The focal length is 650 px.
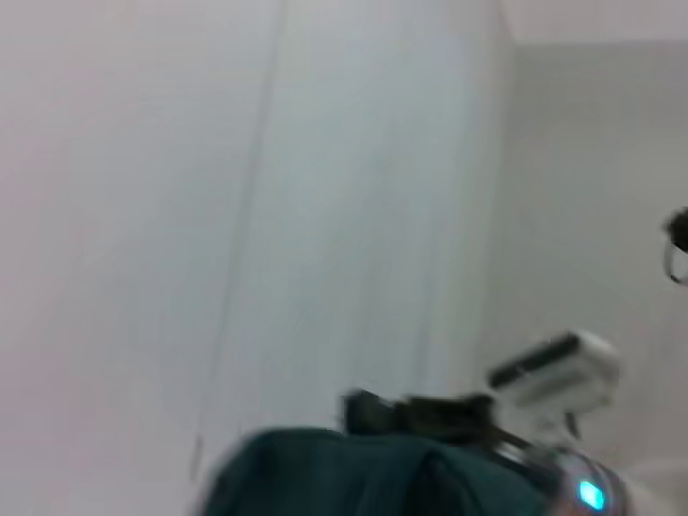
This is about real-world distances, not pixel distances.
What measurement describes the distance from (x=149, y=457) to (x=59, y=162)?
294 mm

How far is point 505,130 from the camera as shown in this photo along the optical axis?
173.1cm

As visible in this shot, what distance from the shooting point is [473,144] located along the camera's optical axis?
153.7 centimetres

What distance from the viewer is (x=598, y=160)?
1.633 m

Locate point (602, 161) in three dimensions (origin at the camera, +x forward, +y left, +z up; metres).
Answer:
(1.628, -0.653, 0.245)

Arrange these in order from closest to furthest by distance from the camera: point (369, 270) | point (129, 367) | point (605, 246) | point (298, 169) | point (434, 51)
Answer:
point (129, 367) → point (298, 169) → point (369, 270) → point (434, 51) → point (605, 246)

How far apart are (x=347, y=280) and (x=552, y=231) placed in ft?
2.694

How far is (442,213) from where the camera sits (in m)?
1.374

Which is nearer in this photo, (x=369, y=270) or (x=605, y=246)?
(x=369, y=270)

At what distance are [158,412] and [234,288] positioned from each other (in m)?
0.162

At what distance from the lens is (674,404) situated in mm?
1452

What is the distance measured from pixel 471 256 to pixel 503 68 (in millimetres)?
521

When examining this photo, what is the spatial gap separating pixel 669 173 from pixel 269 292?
46.98 inches

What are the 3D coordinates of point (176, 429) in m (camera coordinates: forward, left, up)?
(0.670, 0.163, -0.171)

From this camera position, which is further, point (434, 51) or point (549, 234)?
point (549, 234)

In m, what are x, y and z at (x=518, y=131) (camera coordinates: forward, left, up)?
(1.717, -0.472, 0.338)

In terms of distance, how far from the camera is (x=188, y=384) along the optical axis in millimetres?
680

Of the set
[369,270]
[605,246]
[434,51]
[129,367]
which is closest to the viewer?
[129,367]

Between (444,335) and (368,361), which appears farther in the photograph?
(444,335)

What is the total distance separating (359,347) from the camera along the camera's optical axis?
1053 mm

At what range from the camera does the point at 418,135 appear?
1.214 meters

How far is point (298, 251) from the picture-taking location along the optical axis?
857 mm

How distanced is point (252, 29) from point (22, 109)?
0.317m
